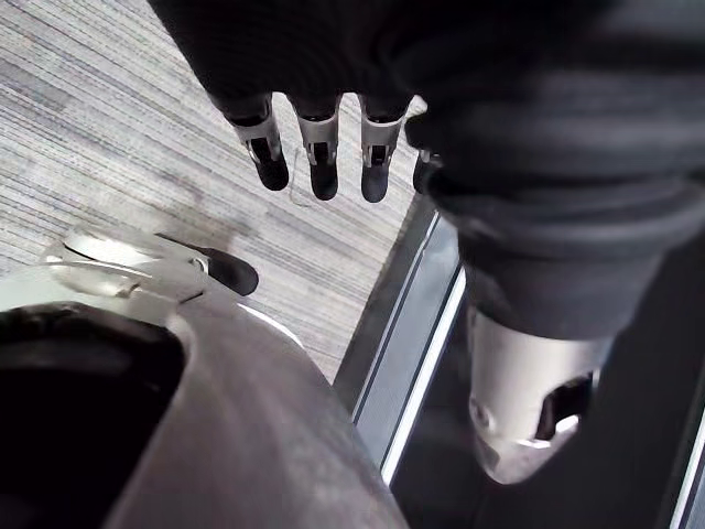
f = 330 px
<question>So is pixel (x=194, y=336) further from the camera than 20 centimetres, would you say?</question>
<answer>no</answer>
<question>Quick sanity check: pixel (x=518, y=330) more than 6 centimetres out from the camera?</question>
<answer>yes</answer>
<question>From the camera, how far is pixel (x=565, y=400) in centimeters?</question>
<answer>8.2</answer>
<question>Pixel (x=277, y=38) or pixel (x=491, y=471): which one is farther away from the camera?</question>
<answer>pixel (x=491, y=471)</answer>
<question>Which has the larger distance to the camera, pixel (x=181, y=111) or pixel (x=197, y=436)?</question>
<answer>pixel (x=181, y=111)</answer>
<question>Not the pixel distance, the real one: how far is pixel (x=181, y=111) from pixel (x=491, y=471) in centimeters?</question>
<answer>63.3</answer>
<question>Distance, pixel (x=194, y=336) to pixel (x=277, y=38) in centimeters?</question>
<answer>9.6</answer>
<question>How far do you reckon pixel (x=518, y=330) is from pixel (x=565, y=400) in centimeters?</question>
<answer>2.5</answer>
